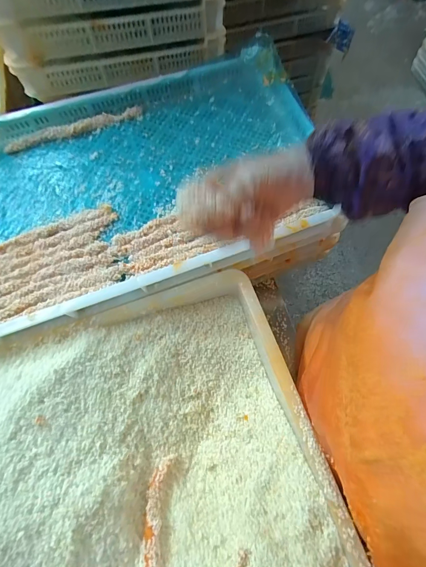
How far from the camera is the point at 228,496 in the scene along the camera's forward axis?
42.4 cm

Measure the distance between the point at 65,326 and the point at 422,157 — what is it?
506 millimetres

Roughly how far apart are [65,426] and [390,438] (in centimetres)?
36.9

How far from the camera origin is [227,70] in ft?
2.06

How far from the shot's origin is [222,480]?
0.44m

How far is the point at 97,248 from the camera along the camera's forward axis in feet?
1.73

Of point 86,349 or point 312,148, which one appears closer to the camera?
point 312,148

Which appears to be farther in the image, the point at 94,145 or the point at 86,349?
the point at 94,145

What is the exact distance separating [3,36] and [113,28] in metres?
0.18

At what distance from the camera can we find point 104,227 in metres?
0.55

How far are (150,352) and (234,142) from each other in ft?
1.32

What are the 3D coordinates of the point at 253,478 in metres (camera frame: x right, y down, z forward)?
(0.057, 0.256, 0.426)

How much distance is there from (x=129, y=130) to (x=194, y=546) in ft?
2.19

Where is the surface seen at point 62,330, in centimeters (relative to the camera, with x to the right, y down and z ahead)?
(-20.6, 6.6, 49.2)

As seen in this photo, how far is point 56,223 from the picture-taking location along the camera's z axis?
562 mm

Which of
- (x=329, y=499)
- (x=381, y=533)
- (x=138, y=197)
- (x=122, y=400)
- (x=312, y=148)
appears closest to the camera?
(x=381, y=533)

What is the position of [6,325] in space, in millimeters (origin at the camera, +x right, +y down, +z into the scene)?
(-262, 55, 464)

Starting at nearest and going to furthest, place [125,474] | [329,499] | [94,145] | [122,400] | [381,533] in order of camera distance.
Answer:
[381,533] → [329,499] → [125,474] → [122,400] → [94,145]

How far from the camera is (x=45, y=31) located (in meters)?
0.61

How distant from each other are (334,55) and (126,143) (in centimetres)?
75.0

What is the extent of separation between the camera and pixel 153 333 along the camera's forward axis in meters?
0.50

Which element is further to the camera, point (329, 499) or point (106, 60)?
point (106, 60)

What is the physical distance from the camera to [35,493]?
1.216 ft
